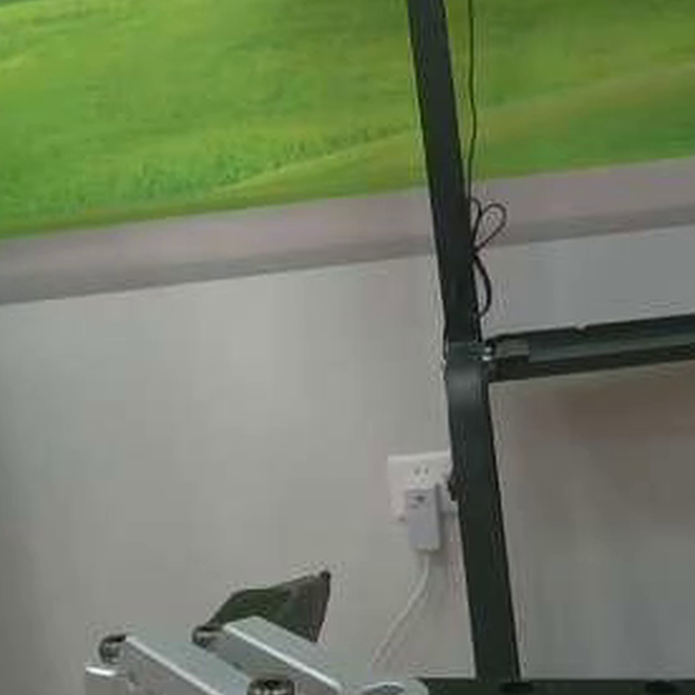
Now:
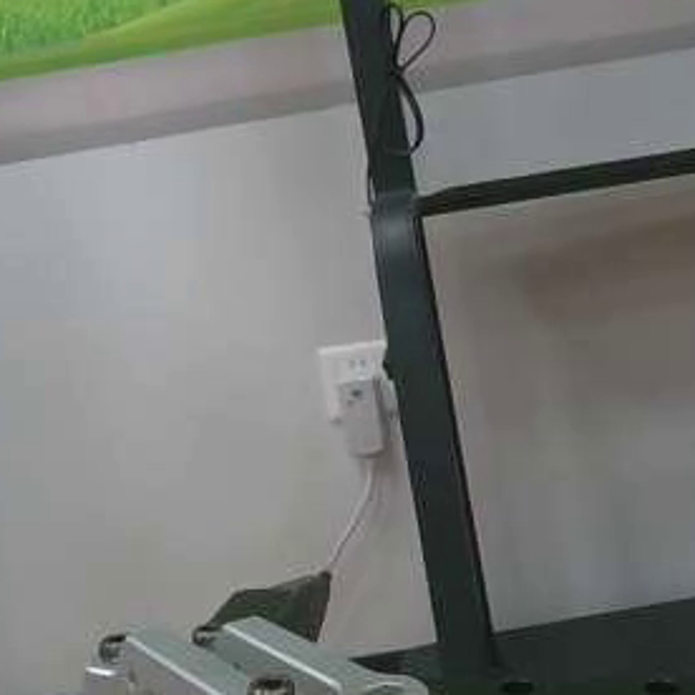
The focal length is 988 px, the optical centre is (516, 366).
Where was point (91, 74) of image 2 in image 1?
[215, 219]
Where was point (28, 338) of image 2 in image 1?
[146, 434]
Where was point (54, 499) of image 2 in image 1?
[157, 570]
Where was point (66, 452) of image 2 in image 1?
[170, 530]
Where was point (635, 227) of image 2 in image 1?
[665, 369]
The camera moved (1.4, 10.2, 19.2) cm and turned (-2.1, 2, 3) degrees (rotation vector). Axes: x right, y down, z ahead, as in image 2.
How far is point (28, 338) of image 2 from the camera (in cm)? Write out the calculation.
Same point in image 1: (146, 434)
Lens distortion: small
Corrected for the turn = (146, 434) rotated by (2.1, -2, -3) degrees = (110, 419)
Shift in x = 110 - 28 = 82 px
Pixels from centre = 110 - 516 = -406 px
Depth = (focal length * move right - pixels from centre * move ahead) / shift = (988 * 1.4 - (-406) * 19.2) / 82 = (1383.2 - (-7795.2)) / 82 = 9178.4 / 82 = 111.9 cm
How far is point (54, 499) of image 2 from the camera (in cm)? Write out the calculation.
Same point in image 1: (157, 570)
Lens distortion: small
Corrected for the turn = (157, 570) rotated by (2.1, -2, -3) degrees = (131, 554)
Shift in x = 131 - 54 = 77 px
Pixels from centre = 131 - 516 = -385 px
Depth = (focal length * move right - pixels from centre * move ahead) / shift = (988 * 1.4 - (-385) * 19.2) / 77 = (1383.2 - (-7392)) / 77 = 8775.2 / 77 = 114.0 cm
